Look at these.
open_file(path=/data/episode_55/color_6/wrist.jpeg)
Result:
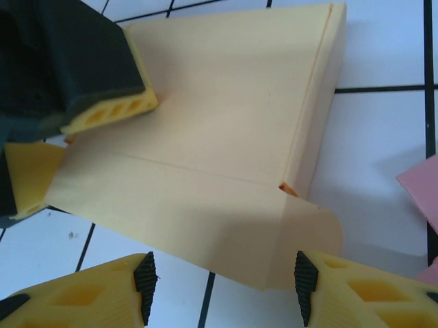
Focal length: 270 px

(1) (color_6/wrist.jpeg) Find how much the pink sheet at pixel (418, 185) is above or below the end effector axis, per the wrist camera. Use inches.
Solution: up: 0.7 in
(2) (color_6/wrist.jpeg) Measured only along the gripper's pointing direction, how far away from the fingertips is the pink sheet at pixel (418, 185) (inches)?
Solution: around 1.0 in
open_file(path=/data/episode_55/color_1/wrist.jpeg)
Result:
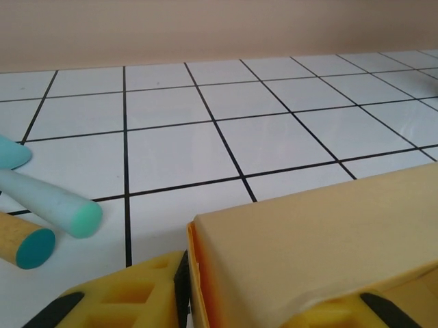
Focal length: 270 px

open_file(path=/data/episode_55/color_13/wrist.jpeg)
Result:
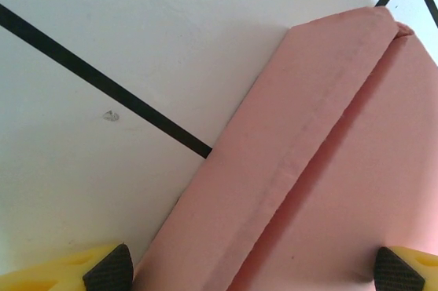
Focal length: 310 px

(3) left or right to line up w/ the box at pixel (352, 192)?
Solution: right
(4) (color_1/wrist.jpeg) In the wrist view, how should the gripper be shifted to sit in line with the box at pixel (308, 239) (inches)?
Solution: right: 1.0 in, up: 0.8 in
